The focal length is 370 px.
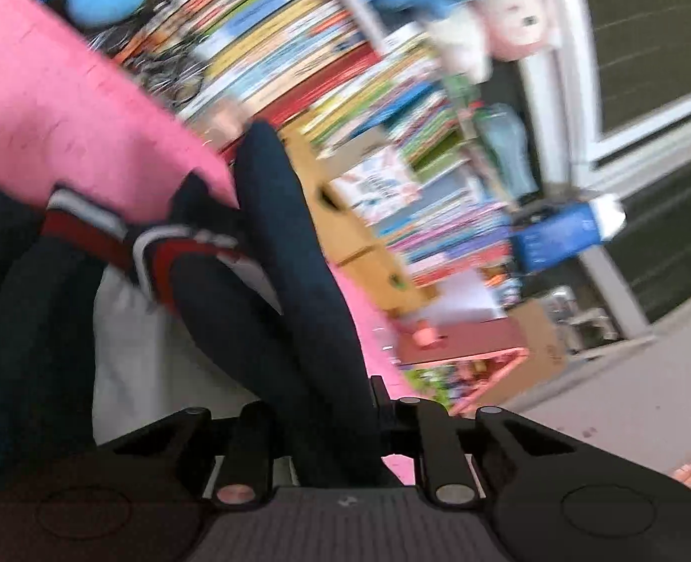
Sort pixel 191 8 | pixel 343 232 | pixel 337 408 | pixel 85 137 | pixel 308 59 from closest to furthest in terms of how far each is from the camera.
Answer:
pixel 337 408 → pixel 85 137 → pixel 191 8 → pixel 308 59 → pixel 343 232

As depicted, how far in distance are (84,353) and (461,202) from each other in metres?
0.572

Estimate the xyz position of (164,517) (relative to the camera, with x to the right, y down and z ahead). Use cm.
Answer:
(-3.0, 3.9, 4.7)

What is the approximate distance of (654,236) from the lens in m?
1.002

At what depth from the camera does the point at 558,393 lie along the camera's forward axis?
701 millimetres

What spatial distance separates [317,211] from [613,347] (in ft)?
2.322

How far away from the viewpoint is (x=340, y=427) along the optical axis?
0.308ft

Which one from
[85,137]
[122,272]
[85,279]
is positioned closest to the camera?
[85,279]

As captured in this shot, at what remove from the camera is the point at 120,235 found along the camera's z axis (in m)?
0.179

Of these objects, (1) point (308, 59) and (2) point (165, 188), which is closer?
(2) point (165, 188)

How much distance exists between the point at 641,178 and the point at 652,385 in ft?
1.957

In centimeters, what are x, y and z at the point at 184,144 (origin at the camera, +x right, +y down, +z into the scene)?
(-16.7, -14.3, 34.3)

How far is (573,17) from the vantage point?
436 millimetres

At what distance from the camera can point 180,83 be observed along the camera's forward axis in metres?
0.337

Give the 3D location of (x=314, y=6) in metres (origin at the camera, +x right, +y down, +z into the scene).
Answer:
(-0.034, -0.299, 0.324)

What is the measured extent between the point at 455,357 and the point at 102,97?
630 mm

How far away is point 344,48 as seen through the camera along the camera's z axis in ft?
1.193

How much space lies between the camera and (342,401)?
0.093 m

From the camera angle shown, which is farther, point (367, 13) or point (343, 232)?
point (343, 232)

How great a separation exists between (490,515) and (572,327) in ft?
2.790

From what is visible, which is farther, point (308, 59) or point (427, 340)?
point (427, 340)

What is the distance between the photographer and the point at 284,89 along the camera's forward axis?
38.9 centimetres

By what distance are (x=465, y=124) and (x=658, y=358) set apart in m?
0.675
